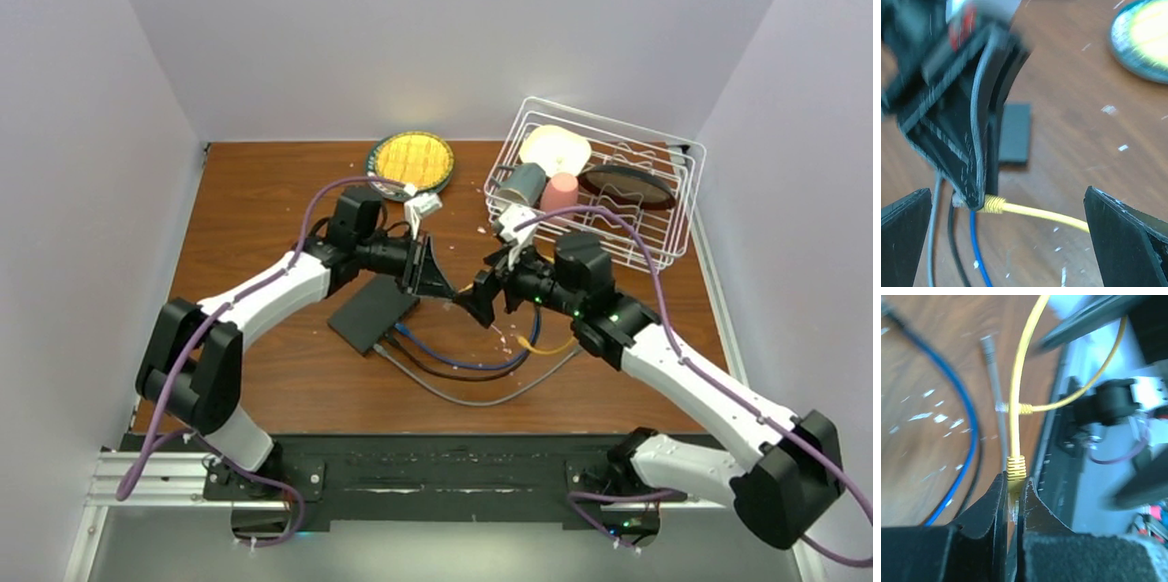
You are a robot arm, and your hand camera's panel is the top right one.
Q: Looking at the image, is the held plug near (994, 204) situated on the gripper's left or right?
A: Left.
Q: How far forward along the approach axis does the held plug near (994, 204) sit relative to the gripper's fingertips? Use cm.
A: About 2.5 cm along the axis.
